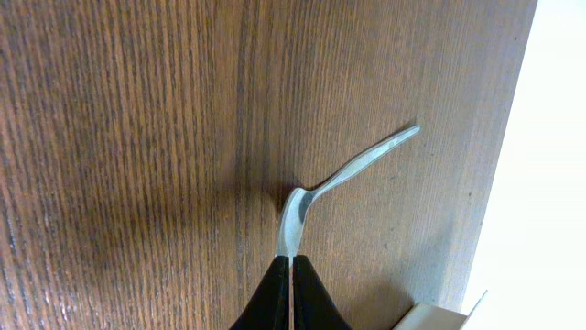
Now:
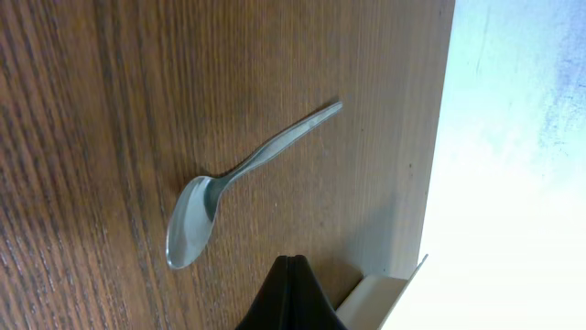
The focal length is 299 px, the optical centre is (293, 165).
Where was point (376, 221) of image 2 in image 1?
[433, 247]
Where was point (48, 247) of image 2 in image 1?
[175, 241]
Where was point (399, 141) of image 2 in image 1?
[463, 167]
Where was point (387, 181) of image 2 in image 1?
[448, 207]
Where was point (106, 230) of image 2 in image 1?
[218, 231]
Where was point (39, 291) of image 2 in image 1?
[163, 279]
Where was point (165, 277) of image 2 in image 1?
[254, 281]
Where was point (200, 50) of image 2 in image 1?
[312, 69]
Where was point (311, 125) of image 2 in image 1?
[391, 146]
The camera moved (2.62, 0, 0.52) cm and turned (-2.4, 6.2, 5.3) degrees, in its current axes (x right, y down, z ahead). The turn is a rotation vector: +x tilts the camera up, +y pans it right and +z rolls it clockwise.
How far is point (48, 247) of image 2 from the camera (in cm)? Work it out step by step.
Same point in image 1: (175, 241)
Lens distortion: small
Corrected for the turn = (175, 241) rotated by (2.4, -6.2, -5.3) degrees = (145, 244)
Shift in x = 145 − 48 = 97 px
Pixels from centre = 145 − 293 = -148 px
Depth = (focal length × move right − pixels from centre × move ahead) ÷ shift = (299 × 2.62 − (-148) × 0.52) ÷ 97 = (783.38 − (-76.96)) ÷ 97 = 860.34 ÷ 97 = 8.9 cm
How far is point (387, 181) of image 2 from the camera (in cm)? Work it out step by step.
Same point in image 1: (448, 207)
Lens distortion: small
Corrected for the turn = (448, 207) rotated by (2.4, -6.2, -5.3) degrees = (411, 180)
Shift in x = 411 − 387 = 24 px
Pixels from centre = 411 − 293 = 118 px
Depth = (focal length × move right − pixels from centre × move ahead) ÷ shift = (299 × 2.62 − 118 × 0.52) ÷ 24 = (783.38 − 61.36) ÷ 24 = 722.02 ÷ 24 = 30.1 cm
